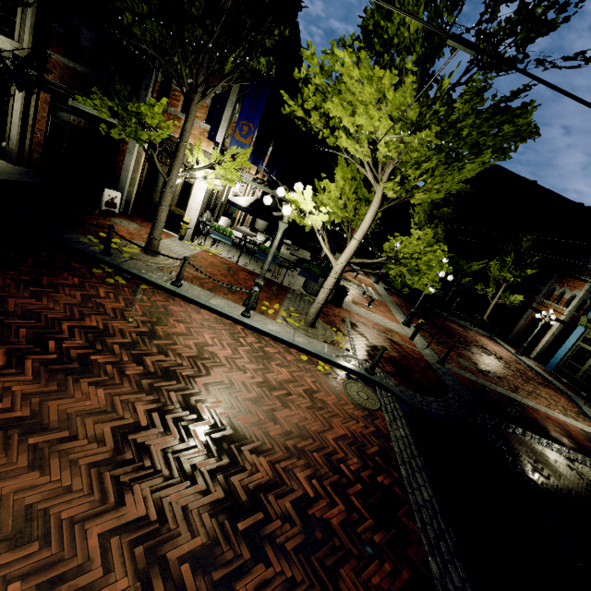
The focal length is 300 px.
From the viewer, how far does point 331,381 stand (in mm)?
7047

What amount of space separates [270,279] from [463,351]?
10.9m

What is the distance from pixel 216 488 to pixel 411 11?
25.4 ft

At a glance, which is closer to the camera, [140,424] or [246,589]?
[246,589]

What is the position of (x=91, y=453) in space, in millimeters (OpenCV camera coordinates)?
(-2319, 1804, 3365)

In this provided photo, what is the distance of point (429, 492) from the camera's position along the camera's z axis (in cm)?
505

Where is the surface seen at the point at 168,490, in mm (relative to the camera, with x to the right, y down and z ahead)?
(-1439, 2214, 3350)

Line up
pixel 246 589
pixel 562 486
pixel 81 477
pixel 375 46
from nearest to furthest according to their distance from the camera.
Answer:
pixel 246 589 < pixel 81 477 < pixel 375 46 < pixel 562 486

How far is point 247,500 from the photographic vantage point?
3.63 metres

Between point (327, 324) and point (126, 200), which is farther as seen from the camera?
point (126, 200)

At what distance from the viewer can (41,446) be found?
322 cm

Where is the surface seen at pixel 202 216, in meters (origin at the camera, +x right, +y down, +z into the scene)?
(-3.84, -3.27, 12.23)

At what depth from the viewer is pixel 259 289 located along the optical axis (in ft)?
25.5

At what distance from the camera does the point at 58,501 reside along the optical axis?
285 centimetres

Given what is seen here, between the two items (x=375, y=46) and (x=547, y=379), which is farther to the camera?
(x=547, y=379)

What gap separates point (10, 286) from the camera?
5.34 metres

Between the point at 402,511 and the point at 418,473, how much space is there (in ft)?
3.66

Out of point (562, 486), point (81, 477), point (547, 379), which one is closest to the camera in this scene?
point (81, 477)

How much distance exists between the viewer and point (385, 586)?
3393 mm

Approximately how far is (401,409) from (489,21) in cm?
825

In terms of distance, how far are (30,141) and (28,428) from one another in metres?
13.2

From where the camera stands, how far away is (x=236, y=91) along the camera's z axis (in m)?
10.4

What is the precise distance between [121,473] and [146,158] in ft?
38.3
